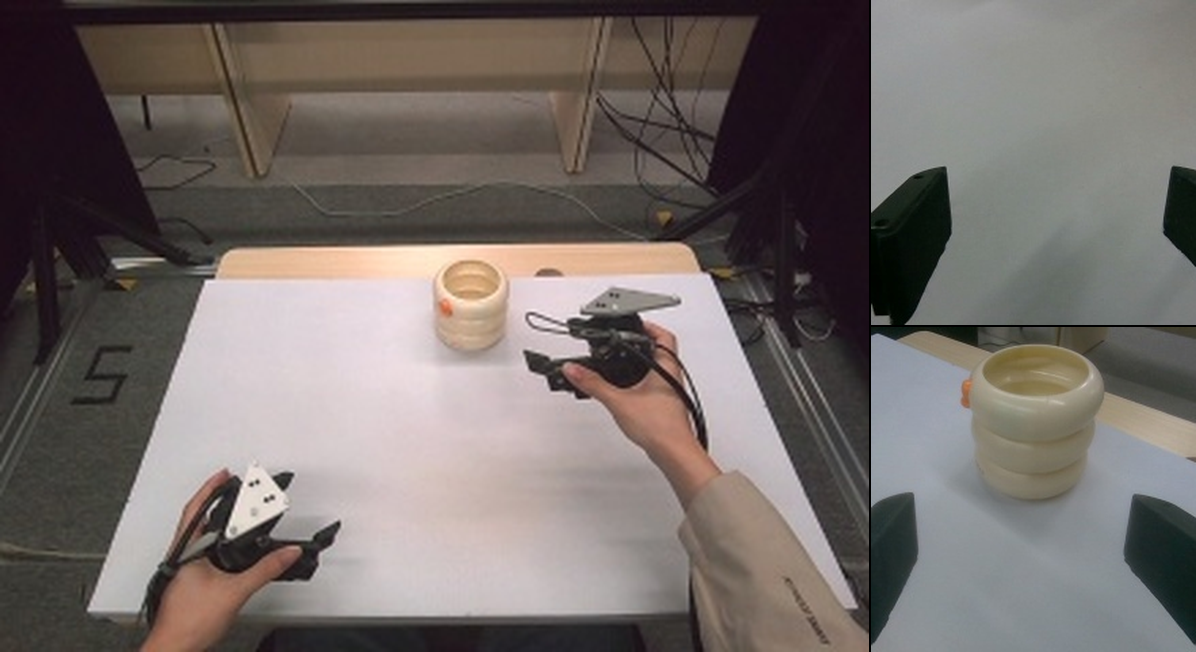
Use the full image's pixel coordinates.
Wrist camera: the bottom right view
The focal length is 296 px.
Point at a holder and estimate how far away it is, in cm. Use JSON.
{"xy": [1036, 419], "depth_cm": 19.8}
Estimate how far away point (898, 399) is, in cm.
38.4
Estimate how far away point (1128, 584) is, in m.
0.216
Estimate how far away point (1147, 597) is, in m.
0.210
